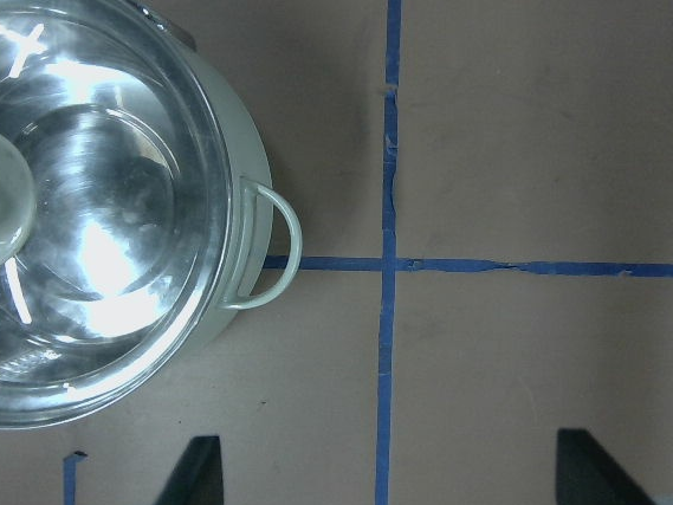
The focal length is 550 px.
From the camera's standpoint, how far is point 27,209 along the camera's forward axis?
251 millimetres

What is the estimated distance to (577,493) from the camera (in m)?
0.132

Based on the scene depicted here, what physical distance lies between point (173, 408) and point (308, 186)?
20.1 centimetres

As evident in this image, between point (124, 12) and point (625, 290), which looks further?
point (625, 290)

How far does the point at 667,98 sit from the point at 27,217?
16.45 inches

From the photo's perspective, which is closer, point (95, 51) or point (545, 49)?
point (95, 51)

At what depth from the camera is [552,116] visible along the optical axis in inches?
15.56

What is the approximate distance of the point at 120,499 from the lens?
1.426 feet

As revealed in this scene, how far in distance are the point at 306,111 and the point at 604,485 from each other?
336 millimetres

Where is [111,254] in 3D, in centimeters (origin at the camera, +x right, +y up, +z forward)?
(-14.8, -0.2, 36.3)

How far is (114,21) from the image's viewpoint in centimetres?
29.0

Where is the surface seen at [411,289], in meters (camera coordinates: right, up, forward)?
(0.056, -0.028, 0.410)

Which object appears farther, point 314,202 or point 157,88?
point 314,202

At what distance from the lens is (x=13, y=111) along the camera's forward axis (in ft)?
1.147

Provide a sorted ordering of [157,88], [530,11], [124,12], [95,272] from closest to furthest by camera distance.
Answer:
[124,12], [157,88], [95,272], [530,11]

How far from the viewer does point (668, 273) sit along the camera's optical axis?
1.311ft

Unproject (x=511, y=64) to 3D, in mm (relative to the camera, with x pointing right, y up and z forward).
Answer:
(128, 137, 394)

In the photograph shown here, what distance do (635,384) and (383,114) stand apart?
27.8 cm

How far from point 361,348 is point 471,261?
10.5 cm

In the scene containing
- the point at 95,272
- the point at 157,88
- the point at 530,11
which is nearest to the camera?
the point at 157,88

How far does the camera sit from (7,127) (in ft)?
1.164

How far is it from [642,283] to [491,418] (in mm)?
151

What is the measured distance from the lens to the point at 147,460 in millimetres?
431
